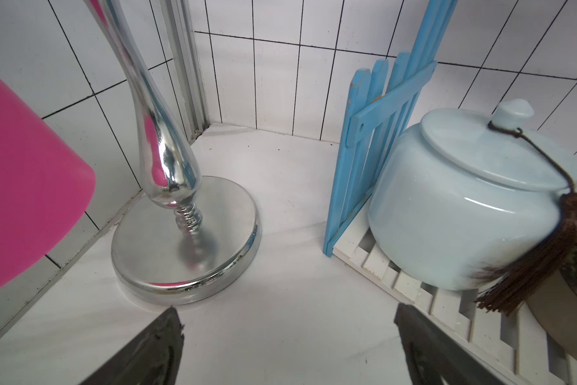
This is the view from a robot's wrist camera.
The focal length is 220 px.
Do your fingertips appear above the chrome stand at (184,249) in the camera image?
No.
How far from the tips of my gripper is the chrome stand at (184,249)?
Around 14.9 centimeters to the chrome stand at (184,249).
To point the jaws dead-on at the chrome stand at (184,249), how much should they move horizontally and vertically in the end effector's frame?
Go 9.6 centimeters to the left and 5.3 centimeters down.
